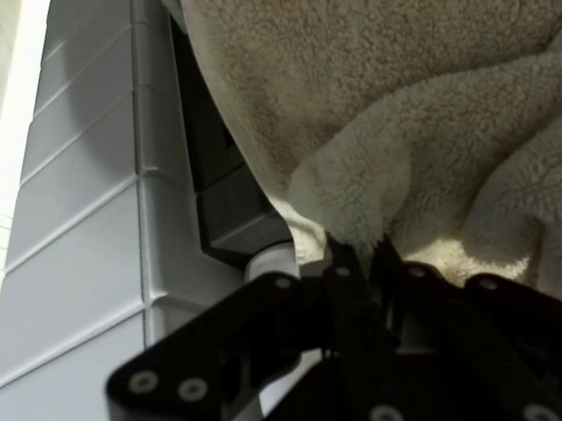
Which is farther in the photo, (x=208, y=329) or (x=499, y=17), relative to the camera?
(x=499, y=17)

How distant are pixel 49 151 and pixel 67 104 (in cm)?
4.0

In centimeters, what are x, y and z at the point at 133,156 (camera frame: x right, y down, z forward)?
(-8.3, -3.0, 24.1)

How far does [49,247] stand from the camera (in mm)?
254

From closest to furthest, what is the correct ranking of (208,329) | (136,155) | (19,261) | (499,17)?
(208,329) → (499,17) → (136,155) → (19,261)

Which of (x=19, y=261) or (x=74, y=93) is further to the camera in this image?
(x=74, y=93)

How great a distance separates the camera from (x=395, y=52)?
0.145m

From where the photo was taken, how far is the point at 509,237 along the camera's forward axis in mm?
146

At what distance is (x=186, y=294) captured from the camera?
202mm

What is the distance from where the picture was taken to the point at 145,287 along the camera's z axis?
193 millimetres

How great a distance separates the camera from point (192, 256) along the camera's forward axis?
0.219 m

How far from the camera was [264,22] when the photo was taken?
154 mm

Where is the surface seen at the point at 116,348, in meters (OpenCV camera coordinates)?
(-0.071, 0.060, 0.185)

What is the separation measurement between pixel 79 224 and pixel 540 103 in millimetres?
228

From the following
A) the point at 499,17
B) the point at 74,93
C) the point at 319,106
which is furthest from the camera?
the point at 74,93

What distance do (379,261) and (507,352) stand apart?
60mm

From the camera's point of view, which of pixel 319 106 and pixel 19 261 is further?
pixel 19 261

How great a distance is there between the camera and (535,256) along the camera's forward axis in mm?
148

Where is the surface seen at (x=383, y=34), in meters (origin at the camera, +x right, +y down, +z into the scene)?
(0.034, -0.059, 0.143)

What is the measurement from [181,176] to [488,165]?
0.164 metres

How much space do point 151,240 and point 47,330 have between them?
0.248ft

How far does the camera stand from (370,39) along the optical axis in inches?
5.70

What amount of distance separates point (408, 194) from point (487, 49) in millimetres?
53
